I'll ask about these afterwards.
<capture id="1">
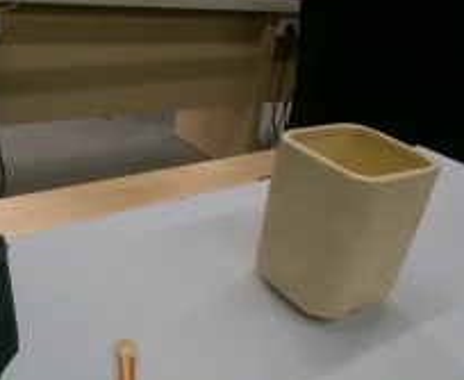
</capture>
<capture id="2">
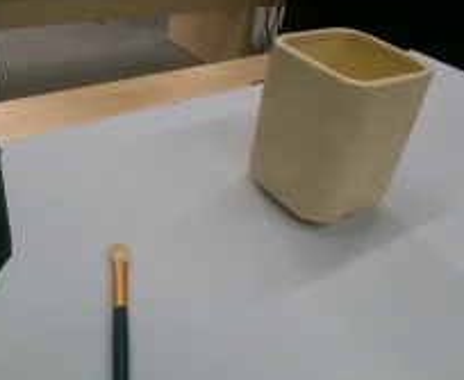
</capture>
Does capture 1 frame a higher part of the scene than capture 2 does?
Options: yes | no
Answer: yes
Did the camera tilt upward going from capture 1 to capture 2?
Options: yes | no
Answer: no
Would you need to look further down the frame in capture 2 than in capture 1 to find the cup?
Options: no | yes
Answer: no
